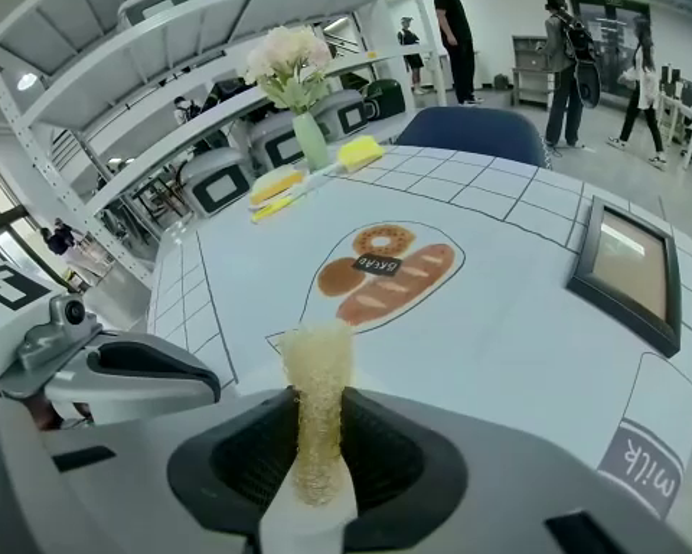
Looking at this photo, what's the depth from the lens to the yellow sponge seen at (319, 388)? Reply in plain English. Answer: Seen from the camera, the yellow sponge seen at (319, 388) lies at a depth of 0.097 meters.
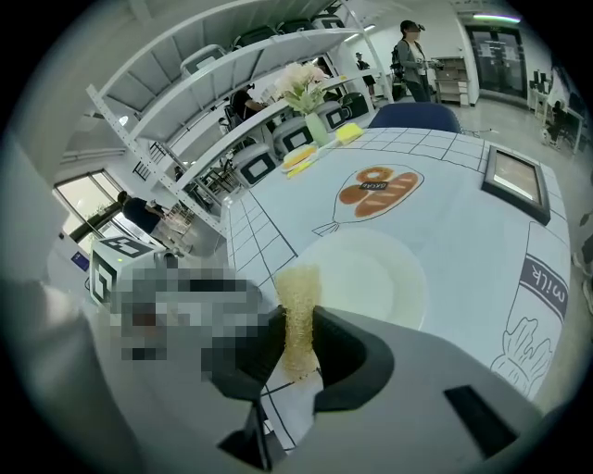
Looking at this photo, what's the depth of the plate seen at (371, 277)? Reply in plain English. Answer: Seen from the camera, the plate seen at (371, 277) lies at a depth of 0.135 meters.
